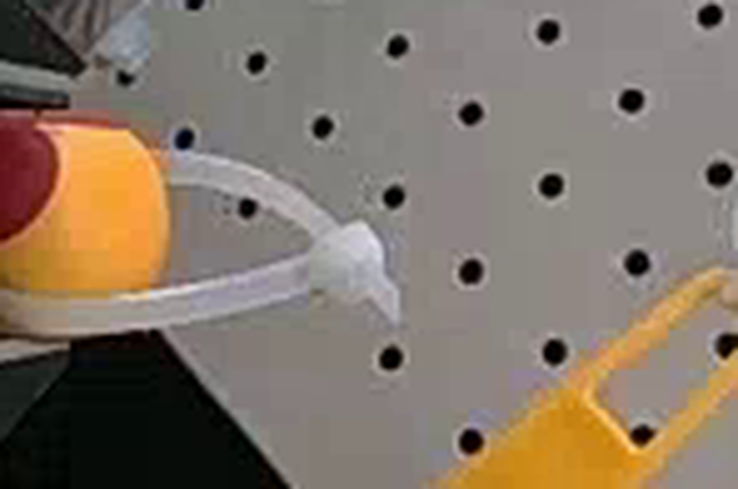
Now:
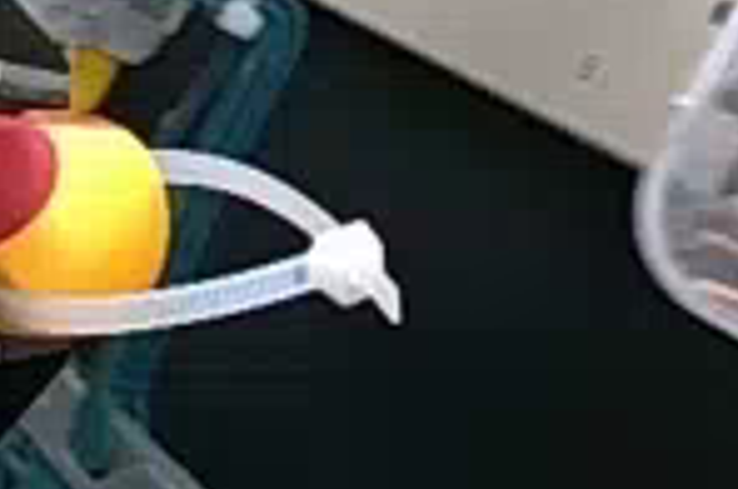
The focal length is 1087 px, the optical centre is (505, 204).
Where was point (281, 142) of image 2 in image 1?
out of view
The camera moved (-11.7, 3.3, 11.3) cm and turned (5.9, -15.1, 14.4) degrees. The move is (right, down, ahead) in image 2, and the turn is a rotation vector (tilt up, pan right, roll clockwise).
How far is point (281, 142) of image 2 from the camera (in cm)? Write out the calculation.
In image 1: out of view, so can't triangulate
Depth: about 33.2 cm
